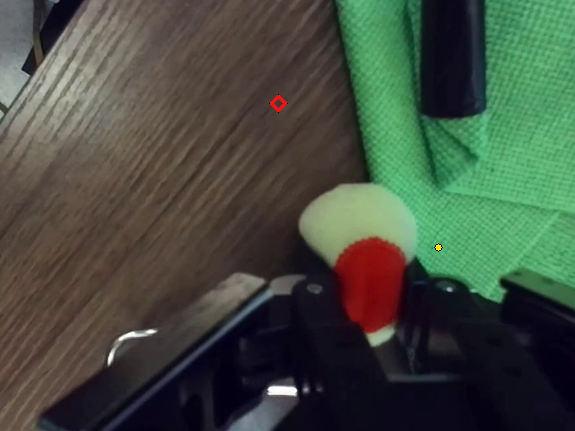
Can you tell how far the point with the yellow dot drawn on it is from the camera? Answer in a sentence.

That's 17.9 centimeters.

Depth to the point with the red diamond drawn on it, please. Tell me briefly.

Depth: 16.7 centimeters.

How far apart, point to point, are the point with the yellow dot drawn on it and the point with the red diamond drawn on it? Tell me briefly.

Roughly 7.7 centimeters.

